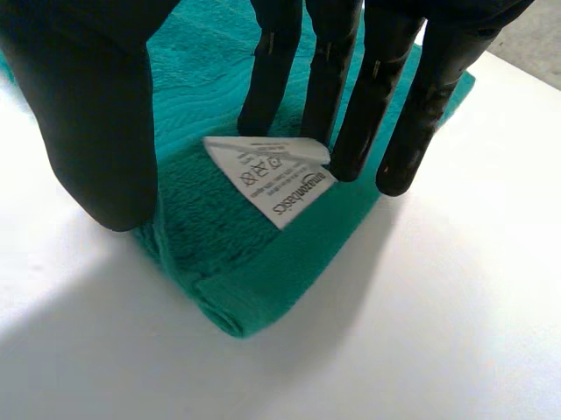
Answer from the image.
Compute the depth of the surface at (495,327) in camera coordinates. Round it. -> About 7 in.
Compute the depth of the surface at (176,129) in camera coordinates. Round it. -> About 7 in.
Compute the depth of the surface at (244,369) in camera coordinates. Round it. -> About 5 in.
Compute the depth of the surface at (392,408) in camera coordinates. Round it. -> About 5 in.
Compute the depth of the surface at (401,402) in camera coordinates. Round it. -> About 5 in.
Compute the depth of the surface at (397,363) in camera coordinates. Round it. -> About 5 in.
